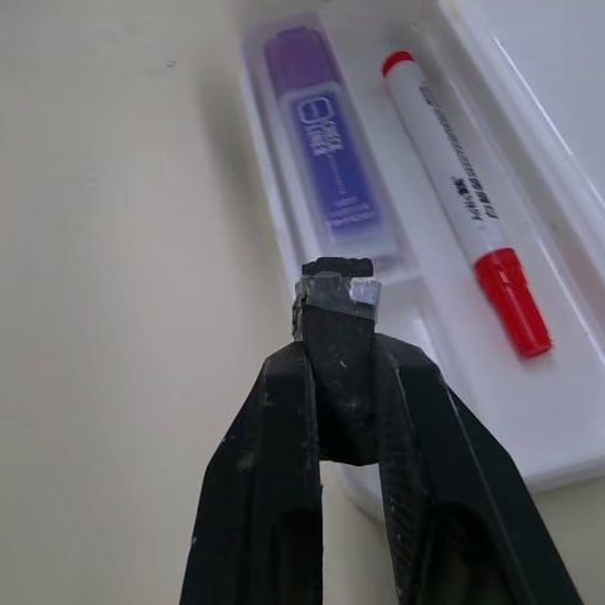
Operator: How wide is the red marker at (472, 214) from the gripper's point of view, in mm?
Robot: 14mm.
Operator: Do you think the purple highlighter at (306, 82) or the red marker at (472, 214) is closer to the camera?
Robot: The red marker.
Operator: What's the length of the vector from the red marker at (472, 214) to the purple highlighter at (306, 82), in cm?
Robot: 8.3cm.
